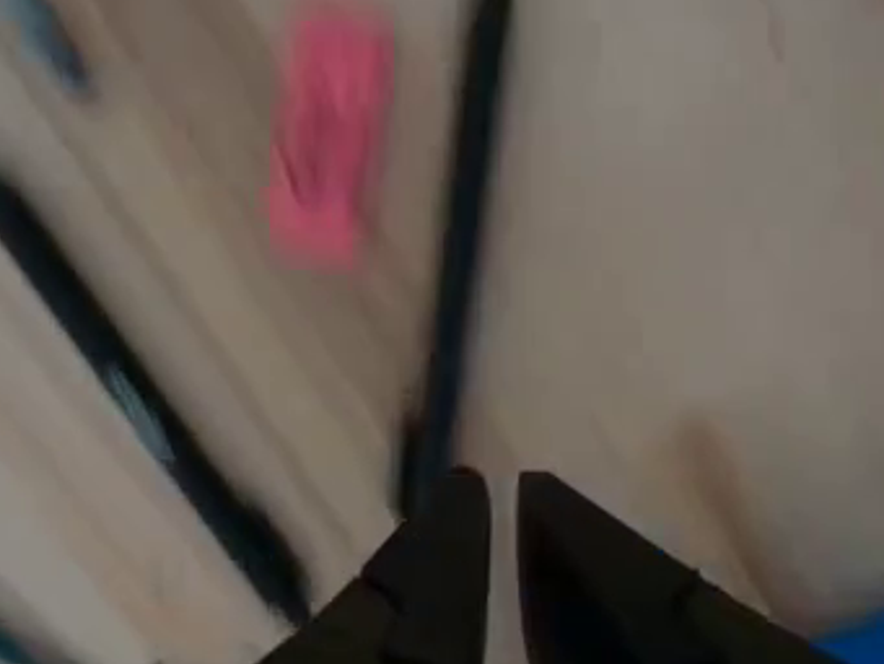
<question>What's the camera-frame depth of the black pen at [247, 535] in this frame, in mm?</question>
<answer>Looks like 210 millimeters.</answer>
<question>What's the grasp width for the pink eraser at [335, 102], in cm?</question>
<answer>I'd estimate 2.1 centimeters.</answer>
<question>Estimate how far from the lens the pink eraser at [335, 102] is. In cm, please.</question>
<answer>It's about 17.3 centimeters away.</answer>
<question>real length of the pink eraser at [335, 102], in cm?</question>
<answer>Around 5.5 centimeters, longest side.</answer>
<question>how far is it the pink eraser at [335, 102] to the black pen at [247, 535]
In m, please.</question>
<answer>The distance is about 0.107 meters.</answer>
